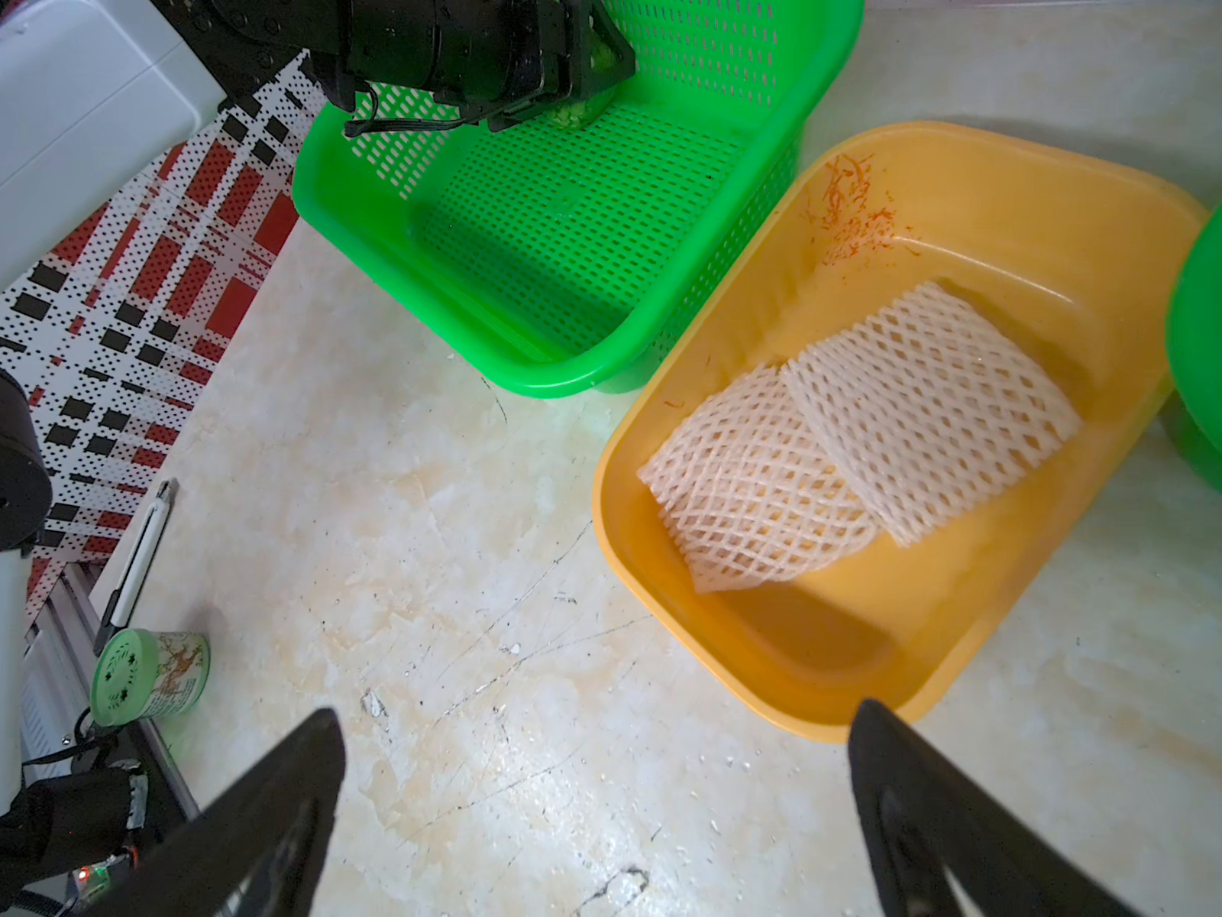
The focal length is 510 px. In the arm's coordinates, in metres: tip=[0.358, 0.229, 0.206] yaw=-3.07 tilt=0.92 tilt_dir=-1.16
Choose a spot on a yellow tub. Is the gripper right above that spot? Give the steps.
Yellow tub: pixel (998, 208)
Where the gripper would land: (742, 699)
Gap right in the image ≈ 0.145 m
Gap up in the image ≈ 0.199 m
Image right, in the arm's axes = (cos(yaw), sin(yaw)) = (cos(-3.07), sin(-3.07)) = (-0.997, -0.072)
Image up, in the arm's axes = (-sin(yaw), cos(yaw)) = (0.072, -0.997)
Move = gap right × image right + gap up × image up = 0.145 × (-0.997, -0.072) + 0.199 × (0.072, -0.997) = (-0.130, -0.209) m
New position = tip + move = (0.358, 0.229) + (-0.130, -0.209) = (0.228, 0.020) m
Length of the move = √((-0.130)² + (-0.209)²) = 0.246 m
Lined up (within 0.02 m)? 0.246 ≥ 0.02, so no
